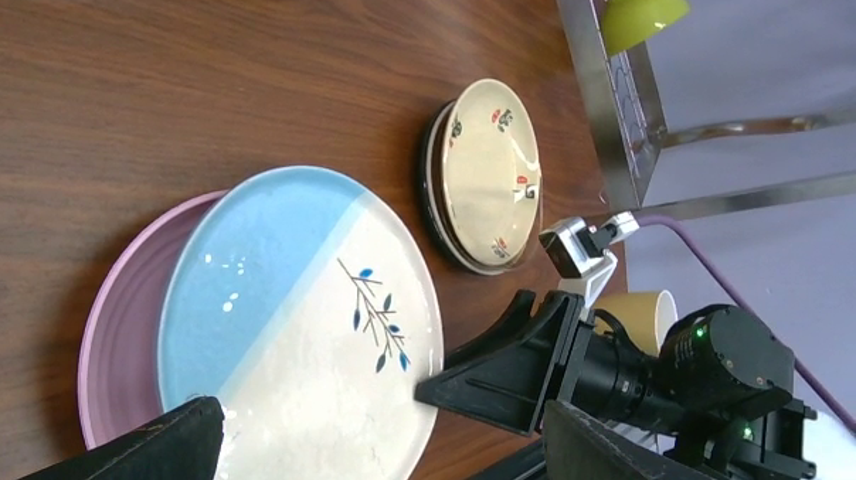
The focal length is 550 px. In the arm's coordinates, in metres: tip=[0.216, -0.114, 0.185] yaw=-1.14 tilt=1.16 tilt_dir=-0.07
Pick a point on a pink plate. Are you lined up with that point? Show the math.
Pink plate: at (116, 360)
Where the gripper would land if lowered vertically: (130, 388)
Offset right in the image ≈ -0.007 m
Offset up in the image ≈ 0.013 m
Image right, in the arm's axes = (cos(yaw), sin(yaw)) = (cos(-1.14), sin(-1.14)) = (0.418, -0.909)
Image up, in the arm's axes = (-sin(yaw), cos(yaw)) = (0.909, 0.418)
Move = offset right × image right + offset up × image up = -0.007 × (0.418, -0.909) + 0.013 × (0.909, 0.418) = (0.009, 0.012) m
Target = tip + move = (0.216, -0.114) + (0.009, 0.012) = (0.225, -0.102) m
Distance to move = √(0.009² + 0.012²) = 0.015 m
Lined up (within 0.02 m)? 0.015 < 0.02, so yes
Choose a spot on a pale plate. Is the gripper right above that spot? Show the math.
Pale plate: at (303, 313)
Where the gripper would land if lowered vertically: (130, 388)
Offset right in the image ≈ 0.081 m
Offset up in the image ≈ 0.041 m
Image right, in the arm's axes = (cos(yaw), sin(yaw)) = (cos(-1.14), sin(-1.14)) = (0.418, -0.909)
Image up, in the arm's axes = (-sin(yaw), cos(yaw)) = (0.909, 0.418)
Move = offset right × image right + offset up × image up = 0.081 × (0.418, -0.909) + 0.041 × (0.909, 0.418) = (0.071, -0.056) m
Target = tip + move = (0.216, -0.114) + (0.071, -0.056) = (0.287, -0.170) m
Distance to move = √(0.071² + (-0.056)²) = 0.090 m
Lined up (within 0.02 m)? 0.090 ≥ 0.02, so no
